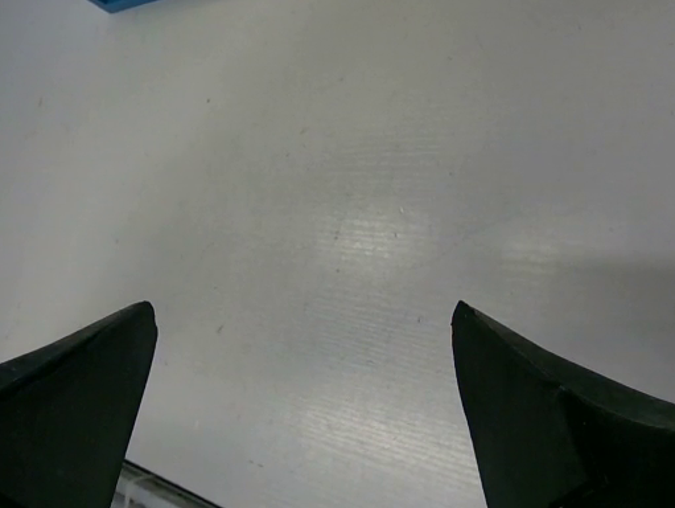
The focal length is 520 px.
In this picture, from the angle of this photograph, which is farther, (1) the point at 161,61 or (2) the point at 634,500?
(1) the point at 161,61

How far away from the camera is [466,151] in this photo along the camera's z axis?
28.0cm

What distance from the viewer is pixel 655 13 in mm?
241

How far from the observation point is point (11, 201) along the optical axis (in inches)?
21.74

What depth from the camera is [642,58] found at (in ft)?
0.79

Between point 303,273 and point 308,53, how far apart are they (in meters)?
0.15

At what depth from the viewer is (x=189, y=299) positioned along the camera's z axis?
37.6 cm

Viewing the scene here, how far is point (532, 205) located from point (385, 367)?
11.3 centimetres

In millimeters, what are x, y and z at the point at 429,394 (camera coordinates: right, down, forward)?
(47, 72, 269)

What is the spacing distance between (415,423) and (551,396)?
0.20 metres

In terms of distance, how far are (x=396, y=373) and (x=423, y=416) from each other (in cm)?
2.6

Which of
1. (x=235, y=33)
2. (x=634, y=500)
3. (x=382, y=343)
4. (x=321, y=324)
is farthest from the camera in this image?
(x=235, y=33)

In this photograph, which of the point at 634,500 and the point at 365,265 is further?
the point at 365,265

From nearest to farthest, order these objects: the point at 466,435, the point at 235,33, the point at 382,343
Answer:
the point at 466,435 < the point at 382,343 < the point at 235,33

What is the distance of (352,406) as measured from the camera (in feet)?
0.96

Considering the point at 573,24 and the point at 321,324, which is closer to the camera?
the point at 573,24

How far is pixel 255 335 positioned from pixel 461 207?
0.15 m

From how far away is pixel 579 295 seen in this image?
0.24 m

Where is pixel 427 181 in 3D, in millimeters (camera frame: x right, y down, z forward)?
(49, -40, 289)

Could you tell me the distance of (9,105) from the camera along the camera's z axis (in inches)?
23.50

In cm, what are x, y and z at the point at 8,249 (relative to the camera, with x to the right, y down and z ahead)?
(-35.0, -0.5, 53.8)

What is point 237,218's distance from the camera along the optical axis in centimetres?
36.2

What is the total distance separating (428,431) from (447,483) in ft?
0.08
